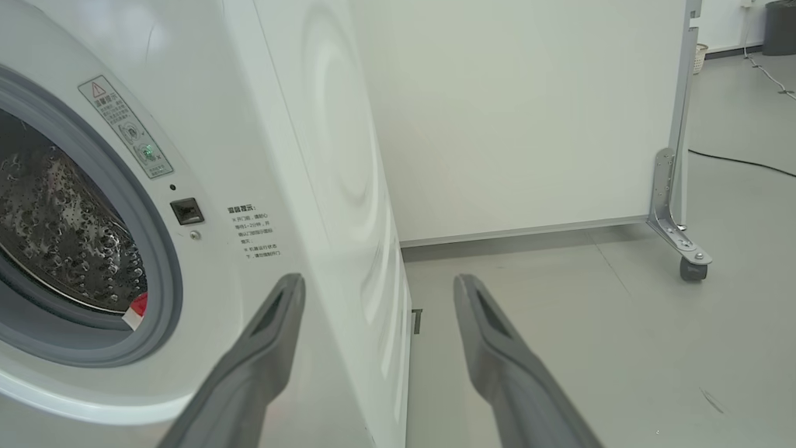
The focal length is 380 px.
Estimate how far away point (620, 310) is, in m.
0.747
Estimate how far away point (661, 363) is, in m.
0.625
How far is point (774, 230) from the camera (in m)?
0.835
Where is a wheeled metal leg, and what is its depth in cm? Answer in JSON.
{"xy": [693, 269], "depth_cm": 74.4}
